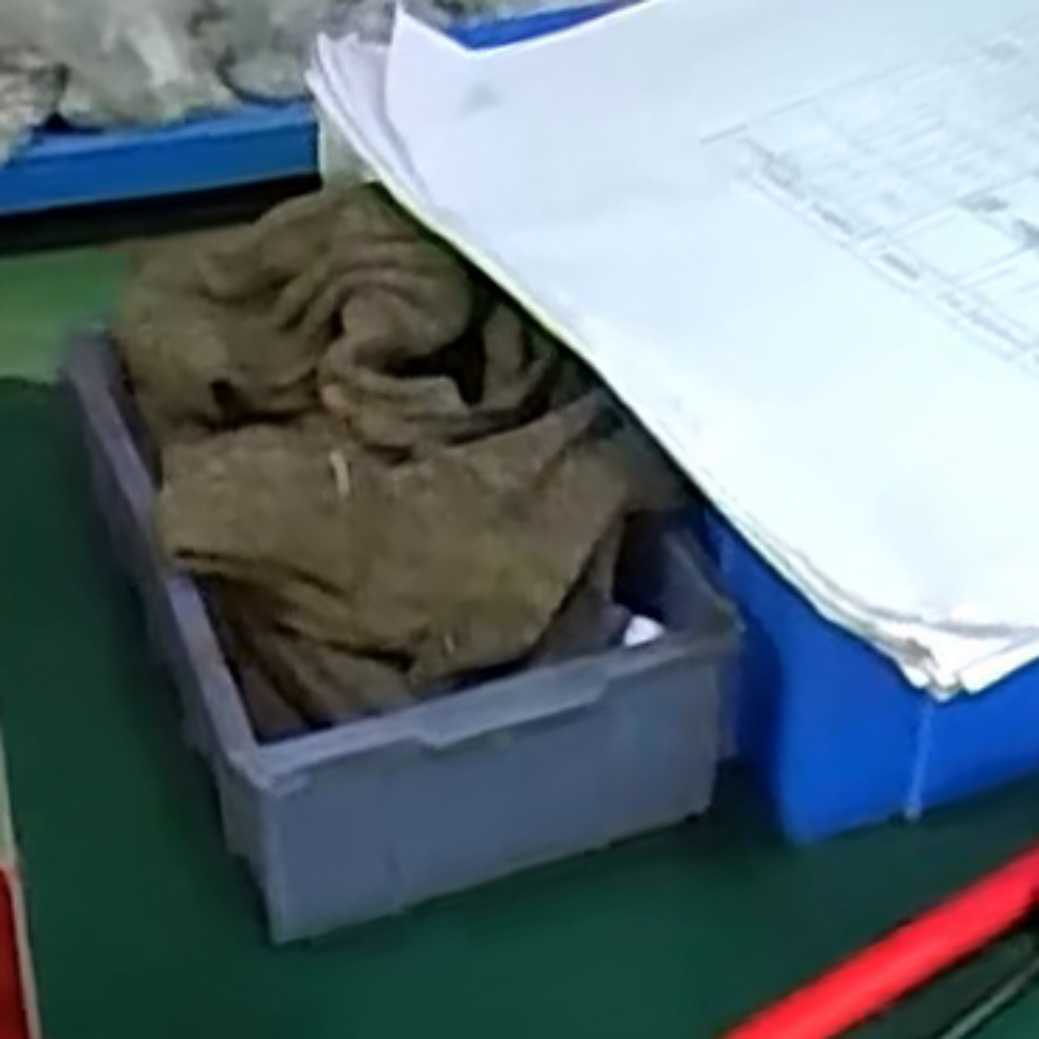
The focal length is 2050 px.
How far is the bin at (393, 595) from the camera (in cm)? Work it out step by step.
Edge pixels: (287, 199), (536, 868)
Actual size ~ 14.2 cm
Size in pixels = sqrt((536 - 287)**2 + (868 - 199)**2) = 714 px
Depth = focal length * actual size / size in pixels = 2050 * 14.2 / 714 = 40.8 cm
